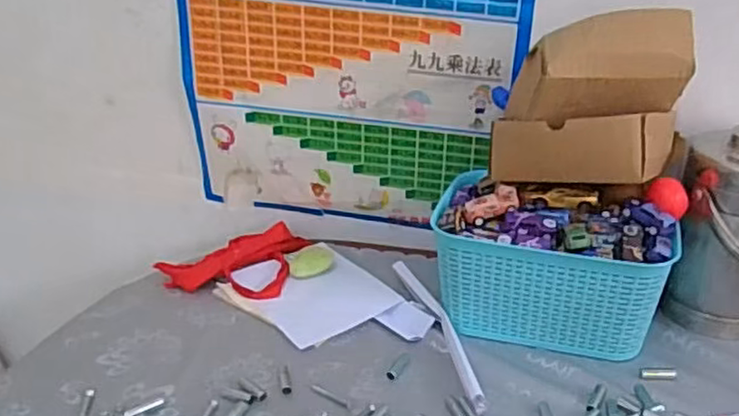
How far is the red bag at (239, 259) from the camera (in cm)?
93.0
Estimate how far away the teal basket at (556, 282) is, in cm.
81.3
